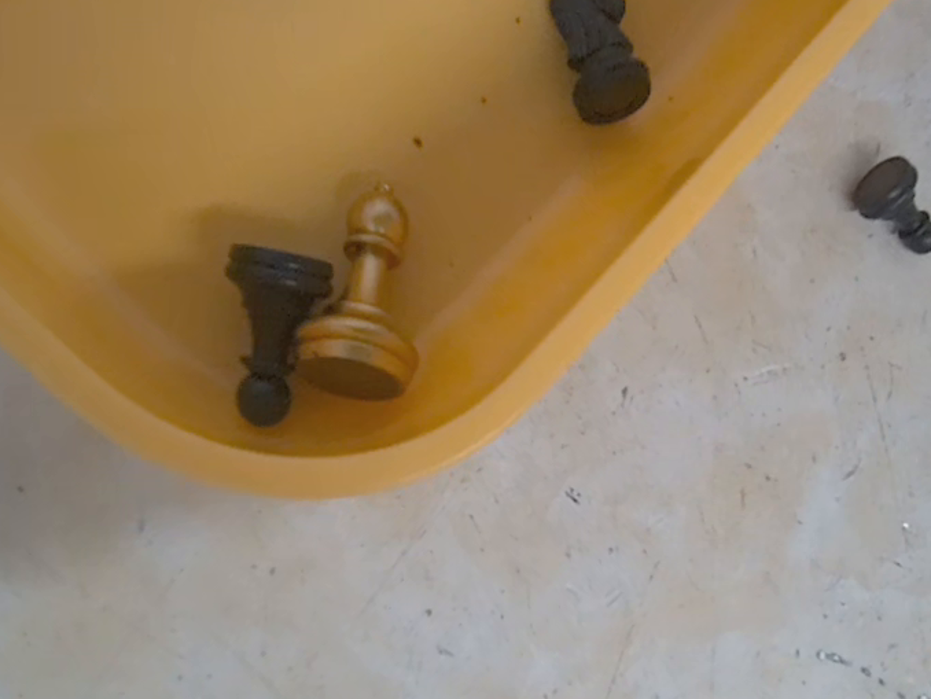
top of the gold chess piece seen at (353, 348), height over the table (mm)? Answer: Measured up from the table, the highest point of the gold chess piece seen at (353, 348) is at 24 millimeters.
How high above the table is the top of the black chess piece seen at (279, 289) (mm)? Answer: Measured up from the table, the highest point of the black chess piece seen at (279, 289) is at 21 millimeters.
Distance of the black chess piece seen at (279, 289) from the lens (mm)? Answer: The black chess piece seen at (279, 289) has a depth from the camera of 178 millimeters.
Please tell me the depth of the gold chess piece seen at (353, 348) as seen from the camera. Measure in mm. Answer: The picture puts the gold chess piece seen at (353, 348) at a depth of 176 millimeters.
